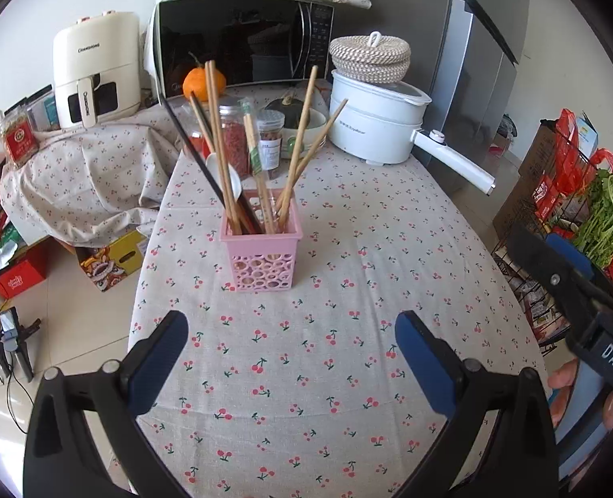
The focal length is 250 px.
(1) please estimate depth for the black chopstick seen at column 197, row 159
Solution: 7.9 inches
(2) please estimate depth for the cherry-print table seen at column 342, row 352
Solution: 10.1 inches
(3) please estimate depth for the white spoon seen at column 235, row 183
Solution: 9.2 inches
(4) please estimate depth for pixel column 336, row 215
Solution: 15.8 inches
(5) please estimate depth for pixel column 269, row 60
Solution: 18.9 inches
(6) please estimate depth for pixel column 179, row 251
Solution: 12.3 inches
